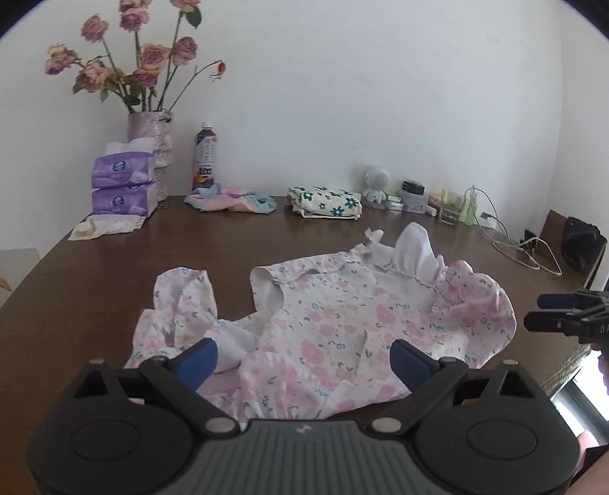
**Question:** closer to camera: the brown table at column 114, row 274 or the pastel garment at column 232, row 201? Tell me briefly.
**Answer:** The brown table is closest.

**Question:** closer to camera: the white figurine at column 375, row 186 or the spot at column 477, row 380? Tell me briefly.
**Answer:** The spot at column 477, row 380 is closest.

**Question:** closer to camera: the spot at column 327, row 363 or the spot at column 235, row 40? Tell me briefly.
**Answer:** The spot at column 327, row 363 is closest.

**Question:** closer to camera: the folded floral garment at column 325, row 201 or the spot at column 266, row 324? Tell me briefly.
**Answer:** The spot at column 266, row 324 is closest.

